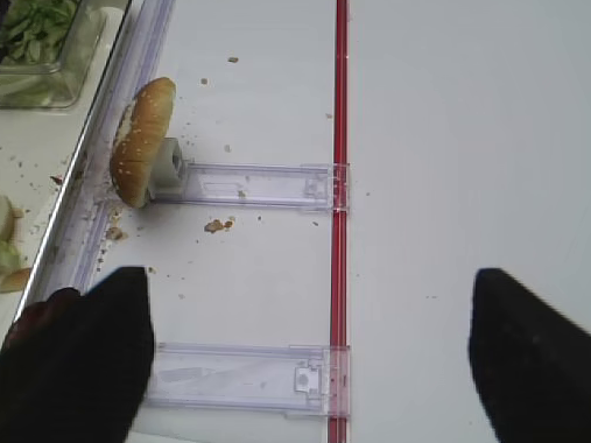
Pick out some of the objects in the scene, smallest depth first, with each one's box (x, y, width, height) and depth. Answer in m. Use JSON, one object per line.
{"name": "clear plastic rail", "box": [146, 343, 204, 74], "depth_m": 0.330}
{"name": "sesame bread bun", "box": [110, 77, 66, 131], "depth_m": 0.339}
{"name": "clear plastic rail", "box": [152, 163, 195, 48], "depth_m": 0.410}

